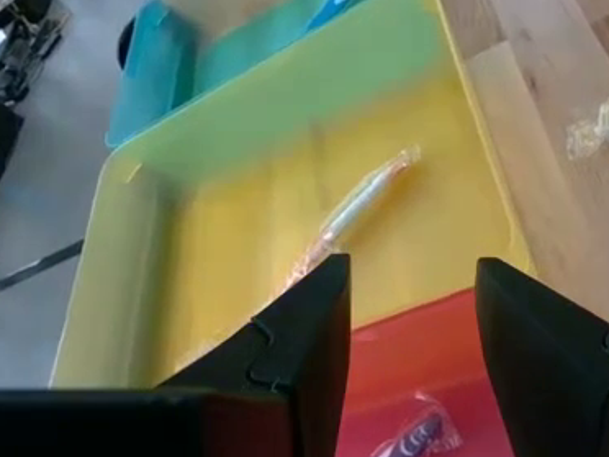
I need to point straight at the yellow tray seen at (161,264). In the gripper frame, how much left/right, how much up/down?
0.162 m left; 0.119 m down
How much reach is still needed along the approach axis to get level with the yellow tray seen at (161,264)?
0.237 m
